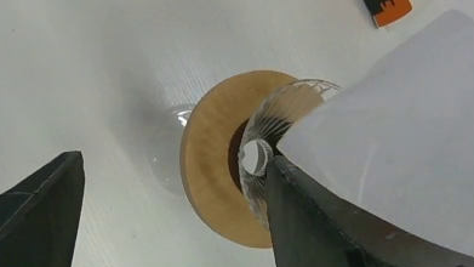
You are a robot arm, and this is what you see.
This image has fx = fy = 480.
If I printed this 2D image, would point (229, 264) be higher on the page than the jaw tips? No.
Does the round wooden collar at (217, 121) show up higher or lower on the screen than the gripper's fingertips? In the picture, the round wooden collar at (217, 121) appears higher than the gripper's fingertips.
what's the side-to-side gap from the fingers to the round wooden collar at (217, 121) I'd say 3.0 cm to the right.
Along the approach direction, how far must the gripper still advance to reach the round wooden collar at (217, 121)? Something like 11.1 cm.
